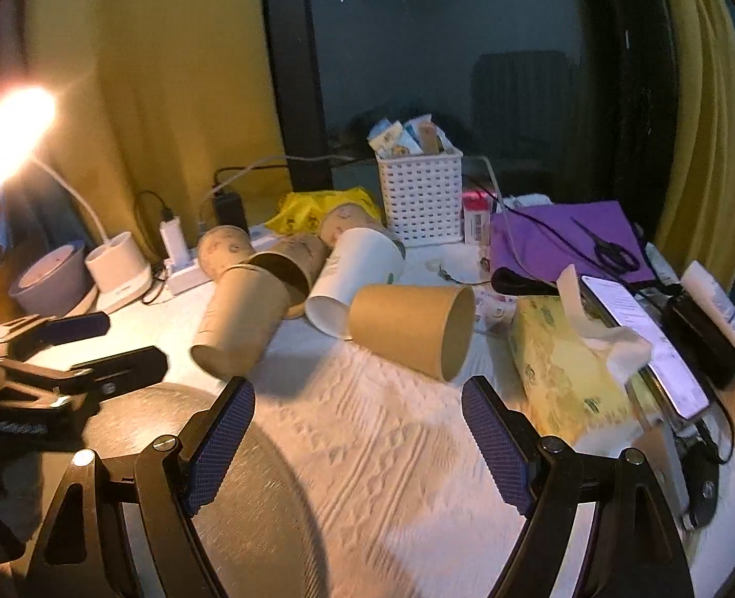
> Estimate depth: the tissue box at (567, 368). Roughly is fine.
16 cm.
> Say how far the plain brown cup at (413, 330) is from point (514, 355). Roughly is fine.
Looks like 8 cm.
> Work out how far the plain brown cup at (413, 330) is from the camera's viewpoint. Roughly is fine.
Maybe 20 cm.
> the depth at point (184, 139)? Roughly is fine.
I'd estimate 32 cm.
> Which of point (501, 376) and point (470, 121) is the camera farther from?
It's point (470, 121).
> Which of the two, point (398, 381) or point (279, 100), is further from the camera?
point (279, 100)
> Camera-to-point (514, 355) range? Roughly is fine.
The camera is 21 cm from point (514, 355).
